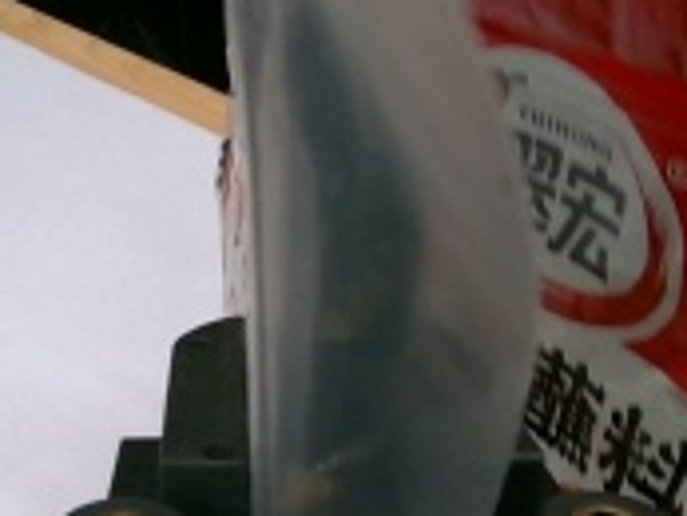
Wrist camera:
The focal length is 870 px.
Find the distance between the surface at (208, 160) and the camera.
20.1 inches
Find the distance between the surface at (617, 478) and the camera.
8.1 inches
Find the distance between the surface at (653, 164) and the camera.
6.8 inches
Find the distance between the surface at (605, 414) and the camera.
8.1 inches
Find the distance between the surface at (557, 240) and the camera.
8.2 inches
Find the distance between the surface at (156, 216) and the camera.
18.0 inches
